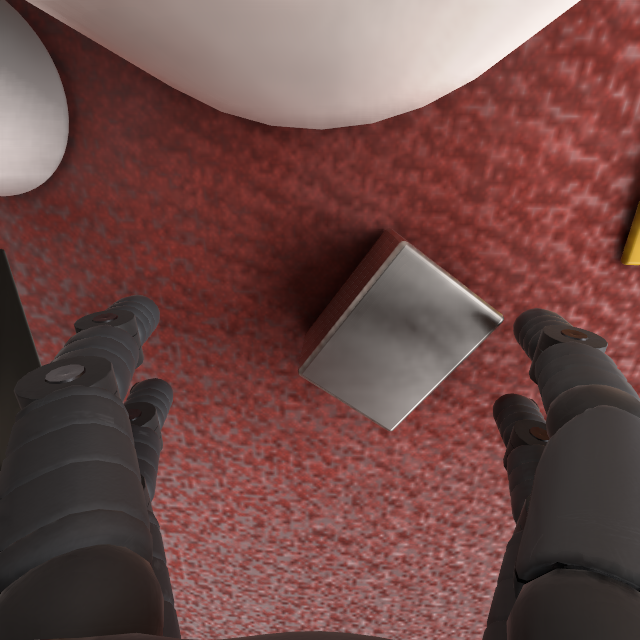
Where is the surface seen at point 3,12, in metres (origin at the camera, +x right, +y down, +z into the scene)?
(-0.097, -0.094, 0.104)

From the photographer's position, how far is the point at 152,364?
0.17m

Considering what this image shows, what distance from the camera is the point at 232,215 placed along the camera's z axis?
0.14m

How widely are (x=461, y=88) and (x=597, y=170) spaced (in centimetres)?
6.0

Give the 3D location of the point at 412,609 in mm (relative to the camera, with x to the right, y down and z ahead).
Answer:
(62, 194, 227)

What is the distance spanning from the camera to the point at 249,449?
18.2cm

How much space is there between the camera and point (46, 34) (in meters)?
0.12

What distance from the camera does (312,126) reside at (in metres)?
0.11

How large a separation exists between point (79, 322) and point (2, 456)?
15.9 centimetres

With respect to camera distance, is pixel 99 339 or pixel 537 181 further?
pixel 537 181

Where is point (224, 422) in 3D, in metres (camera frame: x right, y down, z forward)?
(-0.049, 0.053, 0.176)

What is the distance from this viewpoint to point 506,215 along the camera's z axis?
5.24 inches

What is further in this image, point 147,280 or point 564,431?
point 147,280

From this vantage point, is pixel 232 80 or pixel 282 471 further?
pixel 282 471

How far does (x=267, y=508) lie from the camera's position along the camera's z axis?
0.20 metres

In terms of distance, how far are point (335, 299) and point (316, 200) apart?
0.04 m

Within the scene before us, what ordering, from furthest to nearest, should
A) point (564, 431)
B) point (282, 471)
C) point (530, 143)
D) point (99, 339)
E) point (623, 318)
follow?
point (282, 471)
point (623, 318)
point (530, 143)
point (99, 339)
point (564, 431)

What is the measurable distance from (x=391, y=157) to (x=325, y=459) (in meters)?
0.15

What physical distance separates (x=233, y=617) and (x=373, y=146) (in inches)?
12.08

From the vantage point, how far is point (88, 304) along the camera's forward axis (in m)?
0.15

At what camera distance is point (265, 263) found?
0.14 m

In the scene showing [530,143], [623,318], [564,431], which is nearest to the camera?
[564,431]

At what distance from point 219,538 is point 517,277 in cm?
22.0
